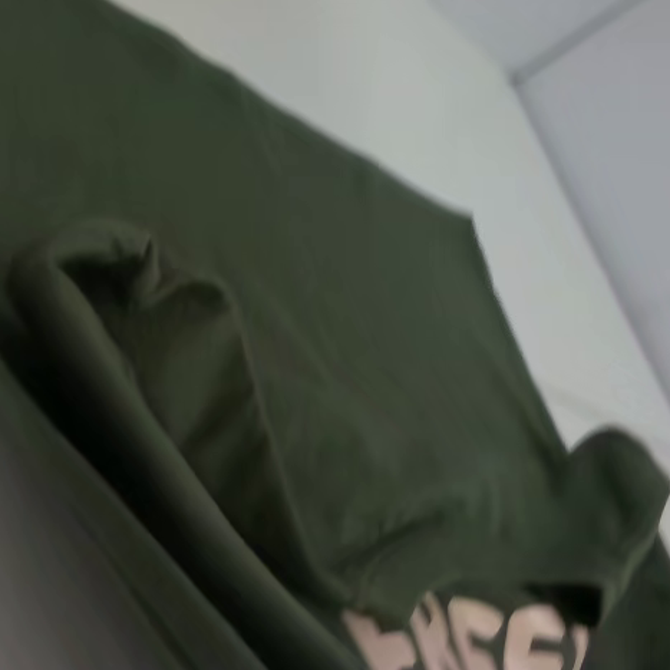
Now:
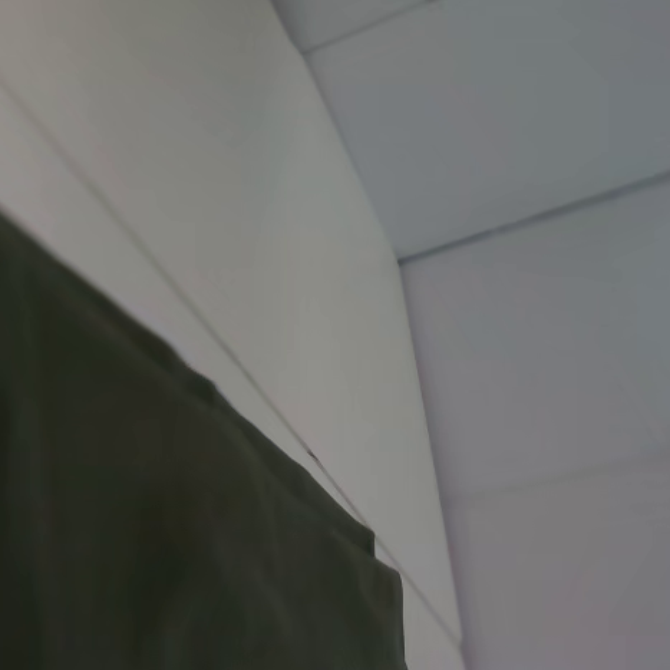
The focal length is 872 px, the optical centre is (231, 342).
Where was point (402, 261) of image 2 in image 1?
[518, 81]
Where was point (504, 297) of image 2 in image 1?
[644, 81]
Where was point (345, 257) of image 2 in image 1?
[446, 110]
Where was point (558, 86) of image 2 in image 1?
out of view
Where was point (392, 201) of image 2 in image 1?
[486, 19]
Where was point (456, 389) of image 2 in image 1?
[617, 201]
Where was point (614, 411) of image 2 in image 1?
out of view
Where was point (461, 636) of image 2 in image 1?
out of view
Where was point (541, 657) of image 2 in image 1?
out of view
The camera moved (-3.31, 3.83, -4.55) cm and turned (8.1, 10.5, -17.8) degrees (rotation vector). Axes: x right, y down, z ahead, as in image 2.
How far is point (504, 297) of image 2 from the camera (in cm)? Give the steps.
Match in image 1: (644, 81)
Lens distortion: small
With the camera's turn undone = (644, 81) rotated by (-8.1, -10.5, 17.8) degrees = (493, 324)
Parallax in y = 324 - 297 = 27 px
Pixels from centre = 324 - 342 = -18 px
Depth = (focal length · move down - pixels from centre · move ahead) / parallax = (872 · 3.83 - (-18) · (-4.55)) / 27 = (3339.76 - 81.9) / 27 = 3257.86 / 27 = 120.7 cm
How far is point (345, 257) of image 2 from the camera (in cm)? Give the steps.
Match in image 1: (446, 110)
Lens distortion: small
With the camera's turn undone = (446, 110) rotated by (-8.1, -10.5, 17.8) degrees = (320, 290)
Parallax in y = 290 - 257 = 33 px
Pixels from centre = 290 - 342 = -52 px
Depth = (focal length · move down - pixels from centre · move ahead) / parallax = (872 · 3.83 - (-52) · (-4.55)) / 33 = (3339.76 - 236.6) / 33 = 3103.16 / 33 = 94.0 cm
